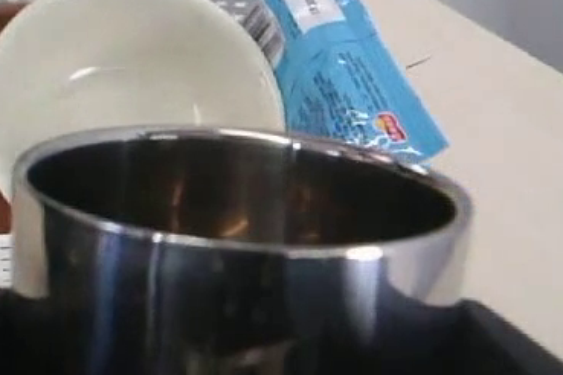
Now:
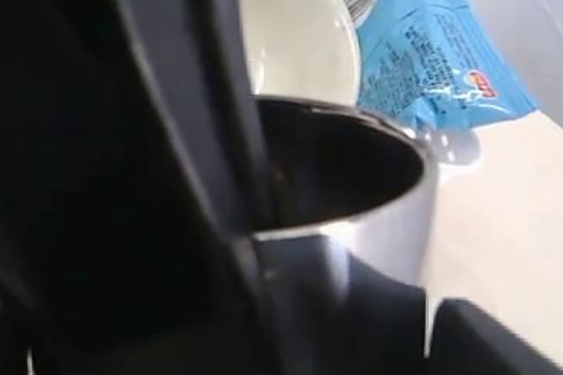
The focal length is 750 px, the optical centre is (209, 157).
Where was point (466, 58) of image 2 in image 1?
[373, 99]
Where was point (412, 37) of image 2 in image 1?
[320, 83]
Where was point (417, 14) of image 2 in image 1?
[322, 56]
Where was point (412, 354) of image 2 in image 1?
moved
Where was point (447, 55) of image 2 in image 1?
[354, 101]
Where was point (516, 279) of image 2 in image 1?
[497, 252]
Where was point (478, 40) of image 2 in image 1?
[386, 73]
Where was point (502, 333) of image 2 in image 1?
on the gripper
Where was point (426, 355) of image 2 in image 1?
on the gripper
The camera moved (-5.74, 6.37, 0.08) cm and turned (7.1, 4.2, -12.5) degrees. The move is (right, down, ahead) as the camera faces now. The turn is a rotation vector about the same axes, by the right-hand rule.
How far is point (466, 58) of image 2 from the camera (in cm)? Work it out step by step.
In image 1: (373, 99)
Lens distortion: small
Corrected for the turn = (373, 99) rotated by (-7.1, -4.2, 12.5) degrees = (315, 222)
Disparity in y = 222 − 58 = 164 px
Pixels from centre = 222 − 157 = 65 px
Depth = (focal length × move down − pixels from centre × move ahead) ÷ disparity = (750 × 6.37 − 65 × 0.08) ÷ 164 = (4777.5 − 5.2) ÷ 164 = 4772.3 ÷ 164 = 29.1 cm
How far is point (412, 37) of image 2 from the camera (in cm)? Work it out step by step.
In image 1: (320, 83)
Lens distortion: small
Corrected for the turn = (320, 83) rotated by (-7.1, -4.2, 12.5) degrees = (268, 195)
Disparity in y = 195 − 37 = 158 px
Pixels from centre = 195 − 157 = 38 px
Depth = (focal length × move down − pixels from centre × move ahead) ÷ disparity = (750 × 6.37 − 38 × 0.08) ÷ 158 = (4777.5 − 3.04) ÷ 158 = 4774.46 ÷ 158 = 30.2 cm
